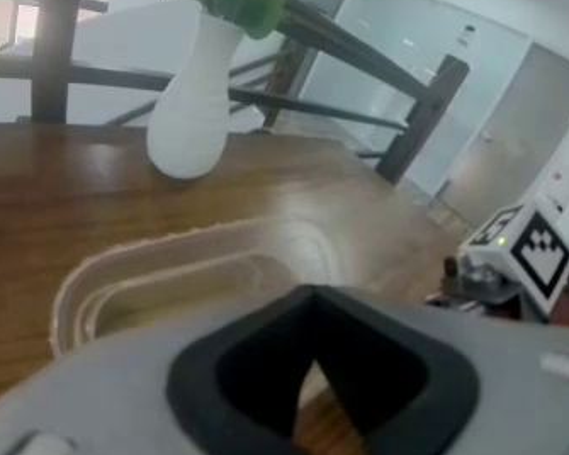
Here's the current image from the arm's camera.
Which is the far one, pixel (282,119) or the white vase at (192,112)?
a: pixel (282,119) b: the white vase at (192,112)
a
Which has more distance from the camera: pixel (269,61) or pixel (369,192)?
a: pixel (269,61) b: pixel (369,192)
a
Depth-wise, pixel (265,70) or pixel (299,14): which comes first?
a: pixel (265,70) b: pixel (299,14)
b
